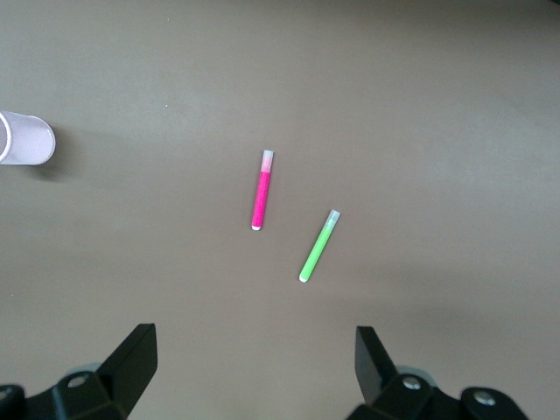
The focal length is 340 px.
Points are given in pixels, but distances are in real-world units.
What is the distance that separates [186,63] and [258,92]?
125 mm

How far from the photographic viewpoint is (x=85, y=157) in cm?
56.7

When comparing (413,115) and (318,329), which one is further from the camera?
(318,329)

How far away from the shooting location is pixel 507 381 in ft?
1.933

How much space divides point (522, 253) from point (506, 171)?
0.466 feet

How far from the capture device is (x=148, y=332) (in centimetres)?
14.0

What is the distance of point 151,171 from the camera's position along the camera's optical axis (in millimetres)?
566

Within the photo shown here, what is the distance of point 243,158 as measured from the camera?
55.9 cm

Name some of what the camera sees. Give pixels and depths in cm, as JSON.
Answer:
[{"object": "holder", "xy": [26, 139], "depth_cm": 49.8}]

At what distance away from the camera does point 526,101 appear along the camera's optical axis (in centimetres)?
53.3

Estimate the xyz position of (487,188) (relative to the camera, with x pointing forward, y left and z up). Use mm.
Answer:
(551, -337, 37)

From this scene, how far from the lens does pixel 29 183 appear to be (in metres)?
0.575

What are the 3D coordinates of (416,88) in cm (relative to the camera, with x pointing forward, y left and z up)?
(53.6, -21.5, 19.5)

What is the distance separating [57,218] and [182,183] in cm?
23.0

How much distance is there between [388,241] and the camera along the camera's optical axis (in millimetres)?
567

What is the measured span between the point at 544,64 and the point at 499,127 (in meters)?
0.114

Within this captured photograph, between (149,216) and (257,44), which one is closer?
(257,44)
